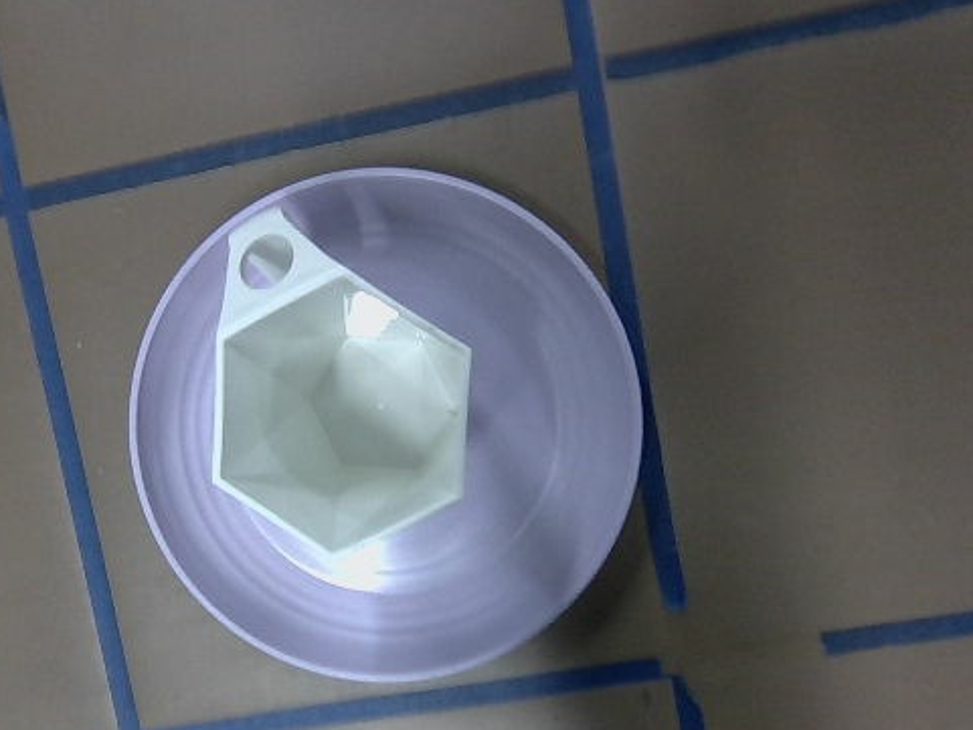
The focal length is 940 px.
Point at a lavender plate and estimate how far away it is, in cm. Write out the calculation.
Pixel: (466, 583)
Opposite edges: (385, 168), (385, 680)
Apparent size = 680 - 168 = 512 px
Actual size: about 20.0 cm
Distance = focal length * actual size / apparent size = 940 * 20.0 / 512 = 36.7 cm
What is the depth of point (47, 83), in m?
0.384
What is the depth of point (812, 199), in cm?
36.0
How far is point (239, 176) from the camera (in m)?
0.381
